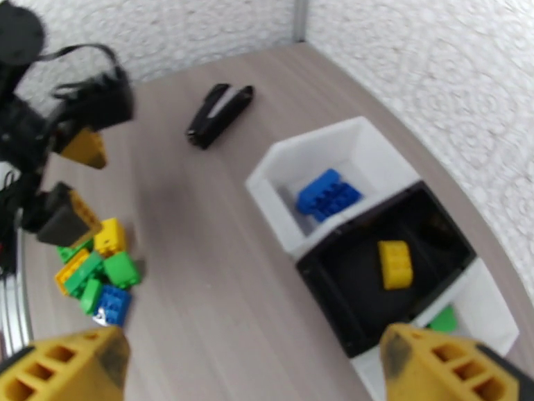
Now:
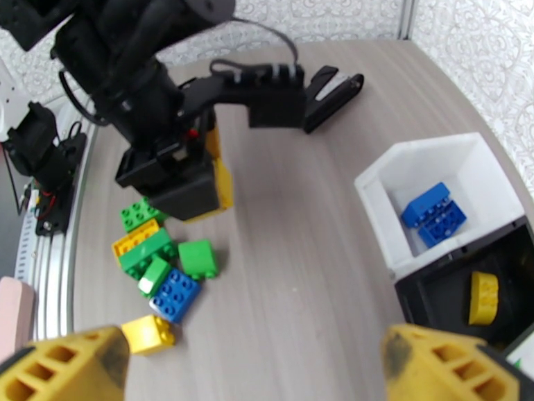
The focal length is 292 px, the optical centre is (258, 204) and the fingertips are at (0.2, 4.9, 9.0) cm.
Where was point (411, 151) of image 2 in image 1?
[292, 146]
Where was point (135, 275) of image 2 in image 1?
[79, 296]
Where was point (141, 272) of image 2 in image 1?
[81, 294]
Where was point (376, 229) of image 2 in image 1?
[269, 220]
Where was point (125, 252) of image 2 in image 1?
[66, 280]
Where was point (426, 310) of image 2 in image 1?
[329, 284]
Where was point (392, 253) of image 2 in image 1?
[286, 239]
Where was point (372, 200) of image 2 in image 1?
[262, 197]
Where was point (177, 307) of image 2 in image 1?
[114, 316]
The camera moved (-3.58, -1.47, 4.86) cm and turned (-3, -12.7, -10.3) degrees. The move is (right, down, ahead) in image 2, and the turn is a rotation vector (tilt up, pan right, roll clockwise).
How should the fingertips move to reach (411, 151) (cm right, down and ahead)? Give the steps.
In image 1: (292, 146)
Lens distortion: too large to triangulate
Depth ≈ 27.0 cm
Right of the camera ≈ 16.2 cm
Down from the camera ≈ -5.5 cm
Offset = (right, down, depth) - fingertips = (16.2, -5.5, 27.0) - (0.2, 4.9, 9.0) = (16.0, -10.4, 18.0) cm
Would closing now pinch that exact spot? no
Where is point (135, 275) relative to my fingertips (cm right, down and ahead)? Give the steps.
In image 1: (79, 296)
Lens distortion: too large to triangulate
Depth ≈ 28.8 cm
Right of the camera ≈ -13.3 cm
Down from the camera ≈ 7.7 cm
Offset = (right, down, depth) - fingertips = (-13.3, 7.7, 28.8) - (0.2, 4.9, 9.0) = (-13.5, 2.8, 19.8) cm
Would closing now pinch that exact spot? no
